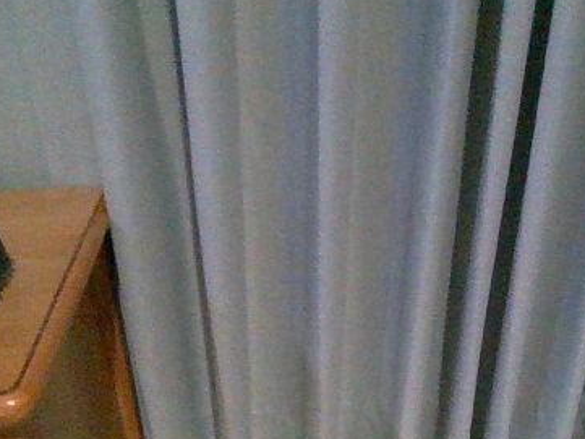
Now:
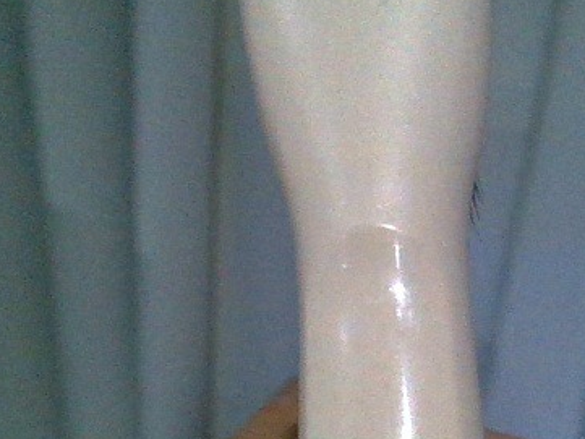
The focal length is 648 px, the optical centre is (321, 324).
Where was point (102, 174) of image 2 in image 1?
out of view
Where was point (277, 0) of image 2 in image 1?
out of view
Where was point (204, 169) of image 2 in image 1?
out of view
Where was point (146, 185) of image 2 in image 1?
out of view
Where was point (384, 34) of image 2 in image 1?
out of view
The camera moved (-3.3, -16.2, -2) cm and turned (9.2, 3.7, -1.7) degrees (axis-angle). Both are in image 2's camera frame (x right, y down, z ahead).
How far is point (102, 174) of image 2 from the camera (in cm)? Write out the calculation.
Match in image 1: out of view, so can't triangulate
Depth by eye: about 65.4 cm
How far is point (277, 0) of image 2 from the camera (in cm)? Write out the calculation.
Match in image 1: out of view, so can't triangulate
Depth by eye: about 9.1 cm
